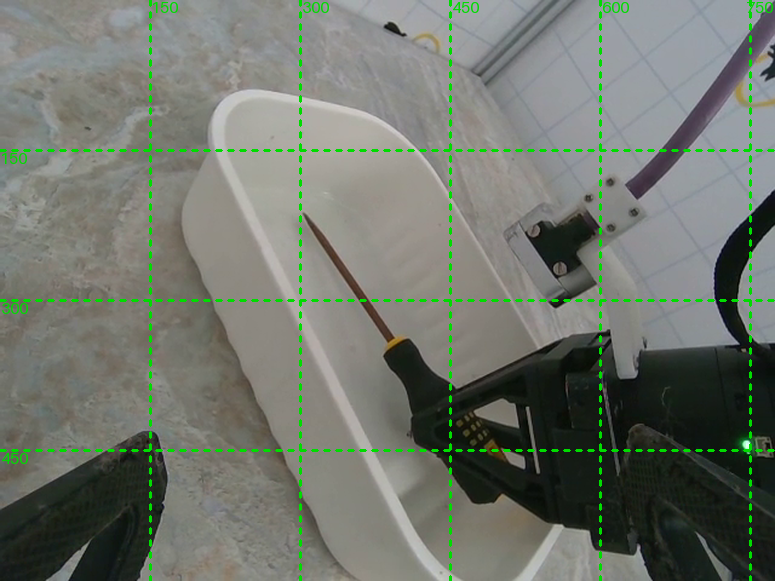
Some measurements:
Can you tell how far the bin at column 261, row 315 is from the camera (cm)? Roughly 19.0 centimeters
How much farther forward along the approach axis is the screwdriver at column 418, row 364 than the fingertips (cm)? Roughly 13.7 centimeters
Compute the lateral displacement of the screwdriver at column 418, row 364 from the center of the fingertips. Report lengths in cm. Right 1.5 centimeters
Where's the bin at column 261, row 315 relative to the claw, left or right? Left
